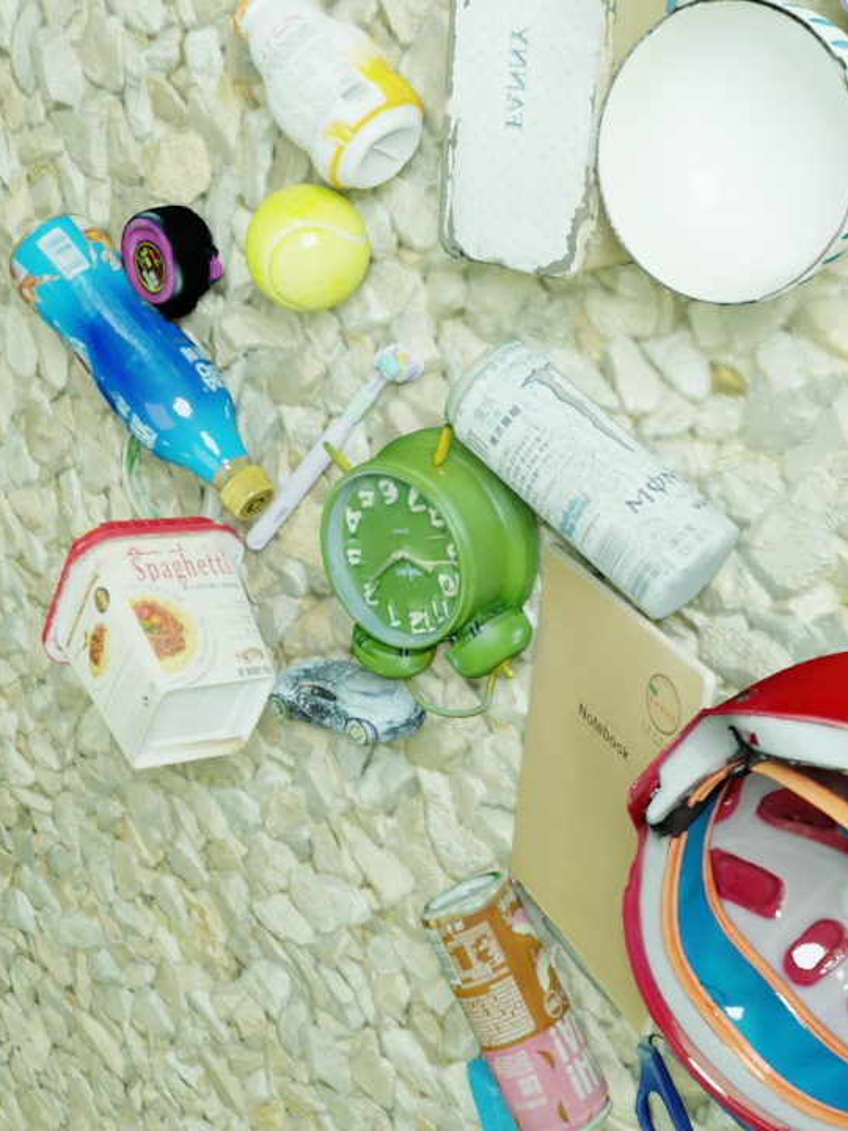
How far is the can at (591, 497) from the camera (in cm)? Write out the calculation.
Endpoints: (466, 367), (706, 584)
True span ≈ 15.3 cm
Span in the image = √((706 − 466)² + (584 − 367)²) = 324 px
Focal length ≈ 1440 px
Depth = focal length × true span ÷ span in the image = 1440 × 15.3 ÷ 324 = 68.0 cm
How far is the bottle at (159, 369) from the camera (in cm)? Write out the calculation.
Endpoints: (36, 227), (259, 512)
True span ≈ 21.7 cm
Span in the image = √((259 − 36)² + (512 − 227)²) = 362 px
Depth = focal length × true span ÷ span in the image = 1440 × 21.7 ÷ 362 = 86.3 cm
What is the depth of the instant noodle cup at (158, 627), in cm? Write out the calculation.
Endpoints: (163, 518), (163, 766)
True span ≈ 15.0 cm
Span in the image = 766 − 518 = 248 px
Depth = focal length × true span ÷ span in the image = 1440 × 15.0 ÷ 248 = 87.1 cm
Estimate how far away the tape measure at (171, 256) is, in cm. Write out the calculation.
Endpoints: (141, 211), (189, 314)
True span ≈ 6.6 cm
Span in the image = √((189 − 141)² + (314 − 211)²) = 114 px
Depth = focal length × true span ÷ span in the image = 1440 × 6.6 ÷ 114 = 83.4 cm
